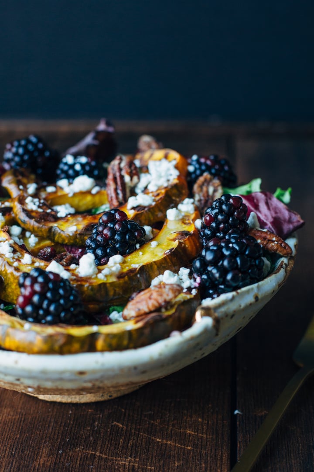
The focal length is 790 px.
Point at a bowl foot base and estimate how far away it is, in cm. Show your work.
Pixel: (86, 396)
Edges: (28, 394), (141, 386)
Span in the image = sqrt((141 - 28)^2 + (394 - 386)^2) = 113 px
Real span: about 4.8 cm
Distance from the camera = focal length * real span / span in the image = 790 * 4.8 / 113 = 33.6 cm
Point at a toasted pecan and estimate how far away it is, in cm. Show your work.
Pixel: (151, 300)
Edges: (122, 315), (180, 285)
Span in the image = sqrt((180 - 122)^2 + (315 - 285)^2) = 65 px
Real span: about 2.5 cm
Distance from the camera = focal length * real span / span in the image = 790 * 2.5 / 65 = 30.4 cm
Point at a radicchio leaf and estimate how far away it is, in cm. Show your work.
Pixel: (272, 213)
Edges: (241, 195), (297, 229)
Span in the image = sqrt((297 - 241)^2 + (229 - 195)^2) = 66 px
Real span: about 3.0 cm
Distance from the camera = focal length * real span / span in the image = 790 * 3.0 / 66 = 35.9 cm
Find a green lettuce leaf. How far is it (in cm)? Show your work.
Pixel: (245, 188)
Edges: (224, 193), (261, 182)
Span in the image = sqrt((261 - 224)^2 + (193 - 182)^2) = 39 px
Real span: about 1.9 cm
Distance from the camera = focal length * real span / span in the image = 790 * 1.9 / 39 = 38.5 cm
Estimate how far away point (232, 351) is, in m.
0.36
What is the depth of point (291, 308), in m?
0.40
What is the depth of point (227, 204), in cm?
32.4
